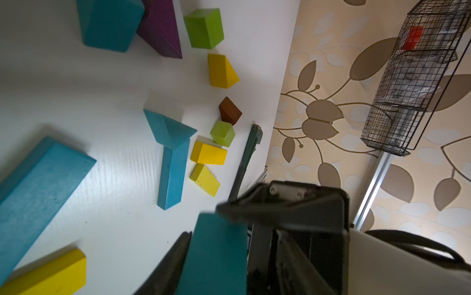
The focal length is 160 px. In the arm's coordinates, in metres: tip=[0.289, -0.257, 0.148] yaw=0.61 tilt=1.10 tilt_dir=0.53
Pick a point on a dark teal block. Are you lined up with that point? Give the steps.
Dark teal block: pixel (43, 181)
Spot straight below the gripper: (102, 171)
Gap right in the picture ≈ -0.035 m
Gap up in the picture ≈ 0.022 m (measured parallel to the ground, though from here the point appears below the landing spot)
Picture right, in the arm's axes = (cos(yaw), sin(yaw)) = (cos(0.61), sin(0.61)) = (0.820, 0.573)
Picture up, in the arm's axes = (-sin(yaw), cos(yaw)) = (-0.573, 0.820)
Move = gap right * picture right + gap up * picture up = -0.035 * (0.820, 0.573) + 0.022 * (-0.573, 0.820) = (-0.041, -0.002) m
Target = tip + move = (0.289, -0.257) + (-0.041, -0.002) = (0.248, -0.259) m
Distance to move = sqrt((-0.041)^2 + (-0.002)^2) = 0.041 m
Lined up (within 0.02 m)? 0.041 >= 0.02, so no
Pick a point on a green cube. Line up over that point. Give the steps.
Green cube: pixel (203, 22)
Spot straight below the gripper: (102, 171)
Gap right in the picture ≈ 0.124 m
Gap up in the picture ≈ 0.109 m
Picture right, in the arm's axes = (cos(yaw), sin(yaw)) = (cos(0.61), sin(0.61)) = (0.820, 0.573)
Picture up, in the arm's axes = (-sin(yaw), cos(yaw)) = (-0.573, 0.820)
Move = gap right * picture right + gap up * picture up = 0.124 * (0.820, 0.573) + 0.109 * (-0.573, 0.820) = (0.039, 0.160) m
Target = tip + move = (0.289, -0.257) + (0.039, 0.160) = (0.328, -0.097) m
Distance to move = sqrt(0.039^2 + 0.160^2) = 0.165 m
Lined up to begin with (within 0.02 m)? 0.165 >= 0.02, so no
